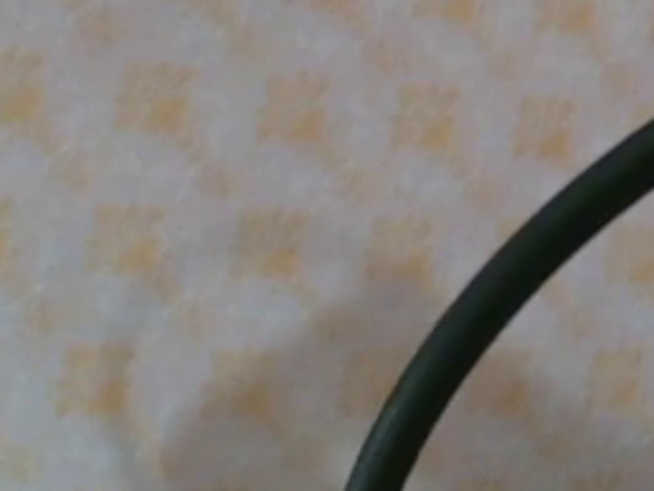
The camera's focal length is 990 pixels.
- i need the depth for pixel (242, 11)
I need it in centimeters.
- about 66.0cm
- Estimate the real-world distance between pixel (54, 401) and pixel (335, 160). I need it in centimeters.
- about 24.3cm
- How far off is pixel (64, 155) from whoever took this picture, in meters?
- about 0.637m
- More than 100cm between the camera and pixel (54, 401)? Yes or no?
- no
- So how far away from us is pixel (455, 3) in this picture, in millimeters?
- about 696mm
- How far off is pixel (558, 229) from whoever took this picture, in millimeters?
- about 63mm
